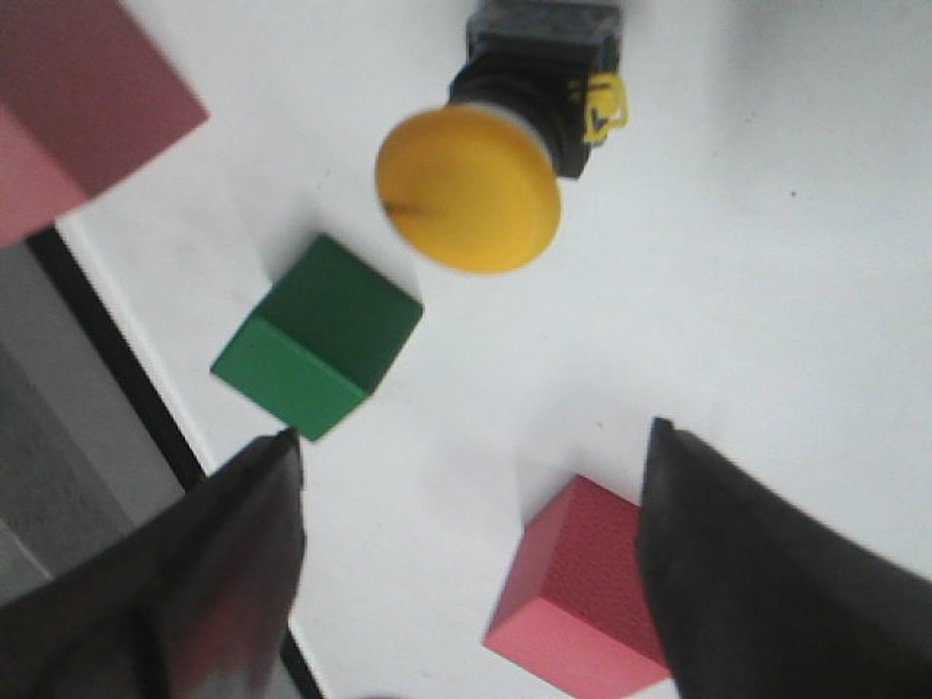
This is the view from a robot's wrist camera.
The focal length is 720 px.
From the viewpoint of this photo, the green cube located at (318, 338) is 22.8 centimetres away.
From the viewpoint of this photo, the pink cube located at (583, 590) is 25.9 centimetres away.
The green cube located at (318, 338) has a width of 4.6 centimetres.
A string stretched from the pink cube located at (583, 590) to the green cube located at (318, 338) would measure 13.1 centimetres.
